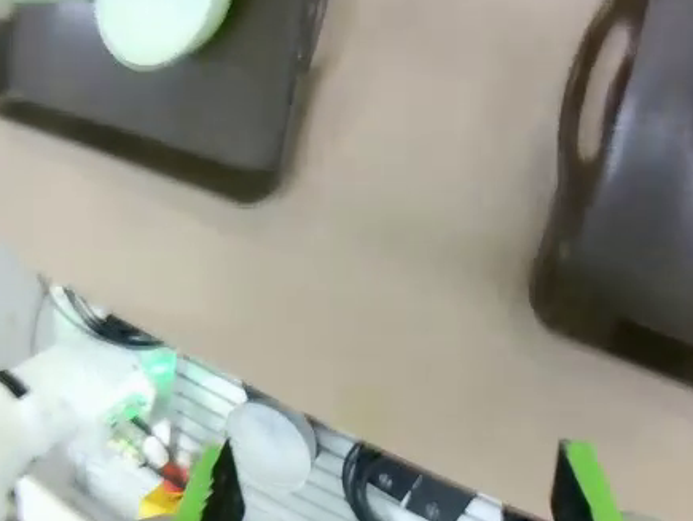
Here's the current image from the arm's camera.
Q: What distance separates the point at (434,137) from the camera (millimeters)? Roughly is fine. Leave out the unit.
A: 362
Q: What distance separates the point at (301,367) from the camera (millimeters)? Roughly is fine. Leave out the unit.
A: 453
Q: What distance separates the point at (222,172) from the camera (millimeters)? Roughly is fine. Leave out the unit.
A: 425
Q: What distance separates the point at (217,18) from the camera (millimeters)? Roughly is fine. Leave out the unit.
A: 358
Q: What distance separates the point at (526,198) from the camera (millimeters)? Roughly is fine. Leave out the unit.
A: 347
